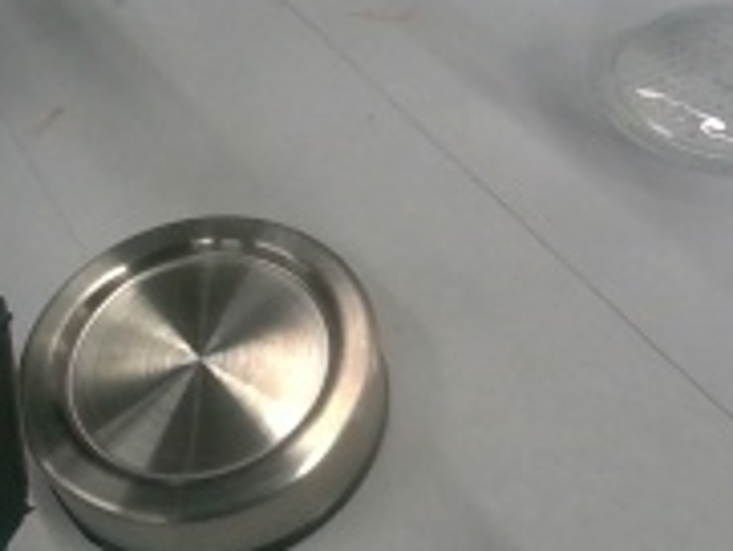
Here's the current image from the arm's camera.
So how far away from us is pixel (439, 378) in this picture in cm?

around 18.9 cm

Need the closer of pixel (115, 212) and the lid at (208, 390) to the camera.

the lid at (208, 390)

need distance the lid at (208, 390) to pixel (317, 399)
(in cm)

around 2.2 cm

